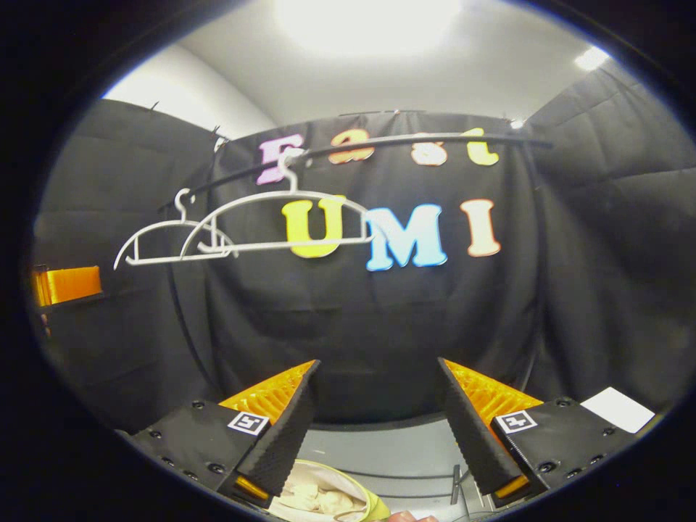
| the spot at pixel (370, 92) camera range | 189 centimetres |
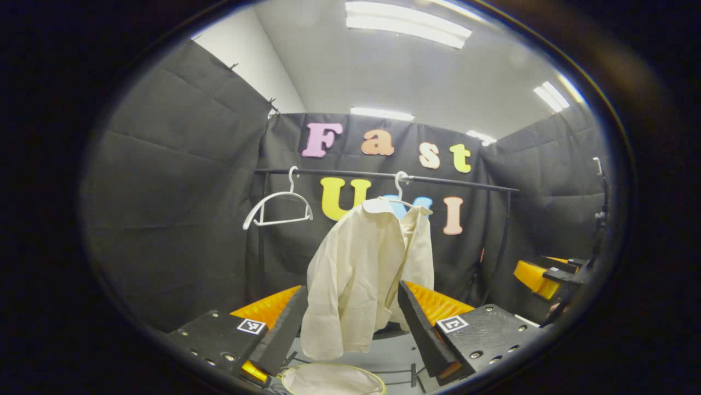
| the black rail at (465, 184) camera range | 49 centimetres |
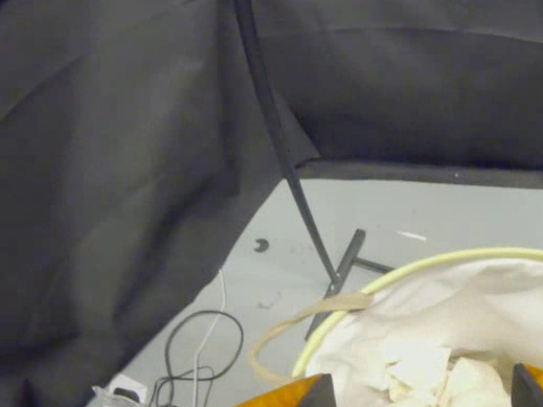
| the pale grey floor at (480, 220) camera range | 72 centimetres |
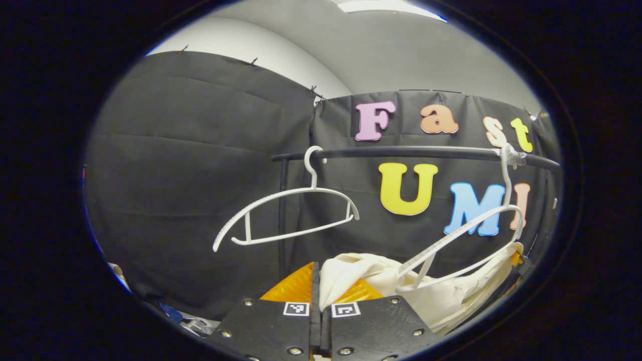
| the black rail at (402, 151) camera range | 22 centimetres |
